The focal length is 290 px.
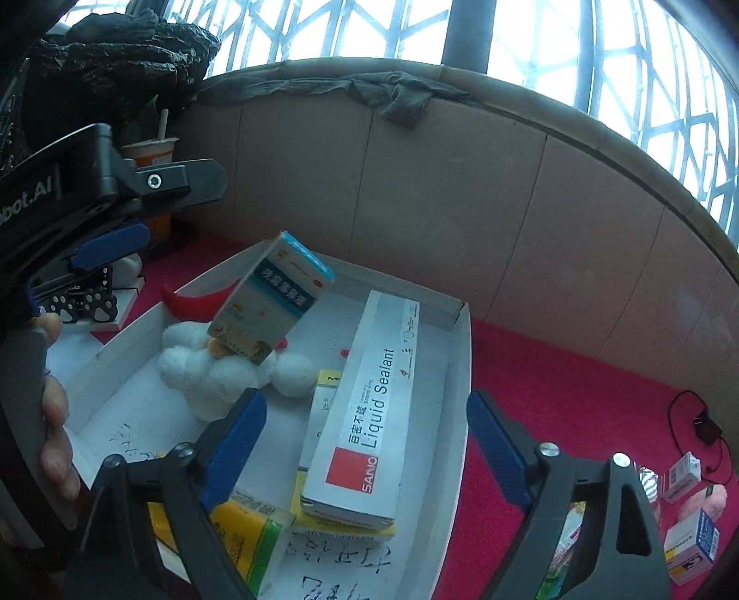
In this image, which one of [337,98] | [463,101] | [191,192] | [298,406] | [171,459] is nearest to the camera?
[171,459]

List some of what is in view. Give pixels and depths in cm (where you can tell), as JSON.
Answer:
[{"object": "black cable", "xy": [698, 420]}, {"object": "long white Liquid Sealant box", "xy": [365, 416], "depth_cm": 14.2}]

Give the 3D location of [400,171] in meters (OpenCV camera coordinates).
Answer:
(0.041, -0.165, 0.300)

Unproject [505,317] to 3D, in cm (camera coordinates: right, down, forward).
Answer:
(18.5, 0.5, 34.5)

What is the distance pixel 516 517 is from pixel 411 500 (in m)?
0.083

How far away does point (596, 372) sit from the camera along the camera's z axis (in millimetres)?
297

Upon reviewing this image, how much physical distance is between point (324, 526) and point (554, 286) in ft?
1.154

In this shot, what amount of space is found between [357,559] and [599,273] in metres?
0.391

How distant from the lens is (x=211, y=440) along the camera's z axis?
7.3cm

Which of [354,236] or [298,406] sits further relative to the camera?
[354,236]

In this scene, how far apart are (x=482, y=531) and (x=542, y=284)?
0.947 ft

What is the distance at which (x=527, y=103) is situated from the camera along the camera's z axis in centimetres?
23.0

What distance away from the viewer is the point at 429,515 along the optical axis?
0.135 m

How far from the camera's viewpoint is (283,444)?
17.3cm

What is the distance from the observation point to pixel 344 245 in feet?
1.206

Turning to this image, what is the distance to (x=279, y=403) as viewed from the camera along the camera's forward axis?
7.83 inches

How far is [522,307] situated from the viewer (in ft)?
1.084

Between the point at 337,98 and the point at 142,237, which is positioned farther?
the point at 337,98
